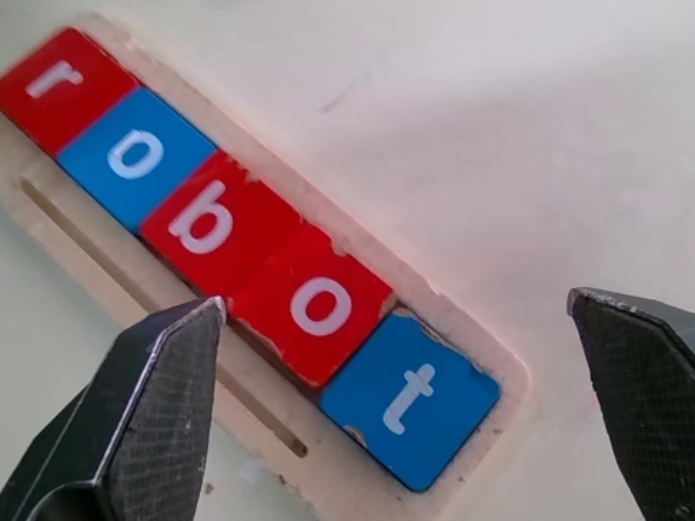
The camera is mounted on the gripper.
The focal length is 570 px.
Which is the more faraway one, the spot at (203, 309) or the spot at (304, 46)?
The spot at (304, 46) is deeper.

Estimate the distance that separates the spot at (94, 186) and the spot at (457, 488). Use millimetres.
roughly 121 mm

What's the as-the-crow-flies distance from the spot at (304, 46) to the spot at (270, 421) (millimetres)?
Roughly 112 mm in a straight line.

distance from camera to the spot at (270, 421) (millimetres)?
Looks like 136 mm.

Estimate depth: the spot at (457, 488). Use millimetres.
133 mm, roughly.

